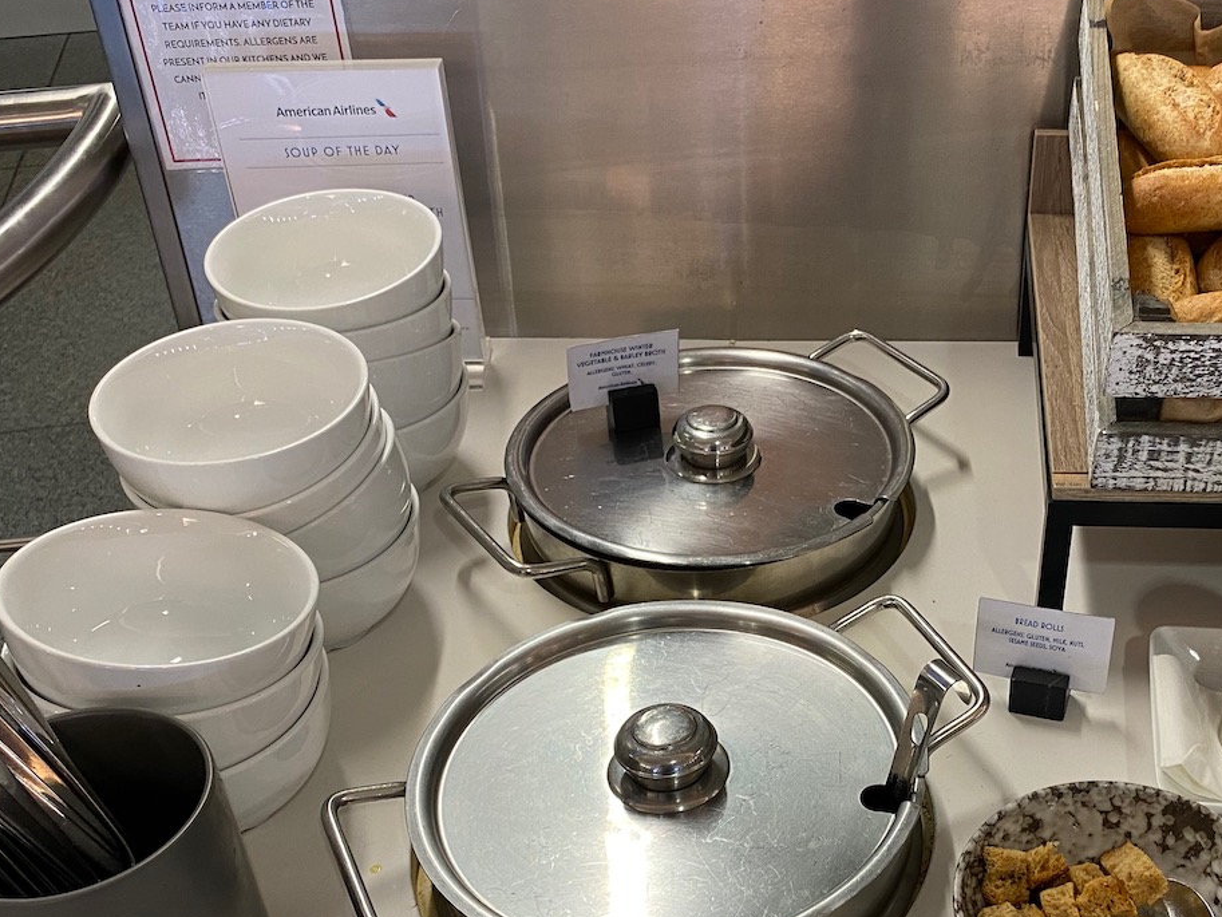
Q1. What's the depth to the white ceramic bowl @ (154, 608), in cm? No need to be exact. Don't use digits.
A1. Ninety-nine centimetres.

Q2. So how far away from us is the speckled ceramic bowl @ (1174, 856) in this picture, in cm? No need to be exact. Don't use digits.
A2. Ninety-two centimetres.

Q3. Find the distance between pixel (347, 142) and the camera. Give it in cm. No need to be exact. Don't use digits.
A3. One hundred sixteen centimetres.

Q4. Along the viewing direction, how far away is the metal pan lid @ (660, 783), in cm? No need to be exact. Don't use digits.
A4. Ninety-two centimetres.

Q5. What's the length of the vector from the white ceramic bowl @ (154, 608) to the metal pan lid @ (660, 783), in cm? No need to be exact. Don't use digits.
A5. Twenty-seven centimetres.

